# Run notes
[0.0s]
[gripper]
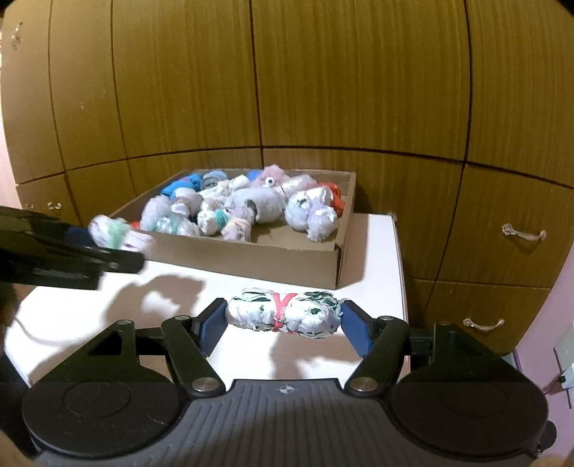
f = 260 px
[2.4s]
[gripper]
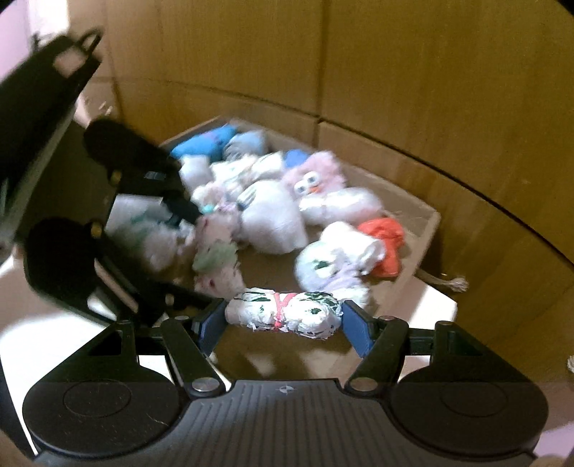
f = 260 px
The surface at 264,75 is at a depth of ten inches.
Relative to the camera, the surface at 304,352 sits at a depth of seven inches.
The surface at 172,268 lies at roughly eight inches from the camera.
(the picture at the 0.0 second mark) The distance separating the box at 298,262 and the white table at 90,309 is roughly nine inches.
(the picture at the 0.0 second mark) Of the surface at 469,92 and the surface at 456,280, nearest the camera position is the surface at 469,92.
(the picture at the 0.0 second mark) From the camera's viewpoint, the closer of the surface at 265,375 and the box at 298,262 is the surface at 265,375.
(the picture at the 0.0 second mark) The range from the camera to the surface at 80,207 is twenty-four inches.
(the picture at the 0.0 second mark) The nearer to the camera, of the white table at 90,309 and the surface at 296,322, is the surface at 296,322.
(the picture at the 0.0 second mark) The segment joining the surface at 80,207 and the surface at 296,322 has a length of thirty-two inches.
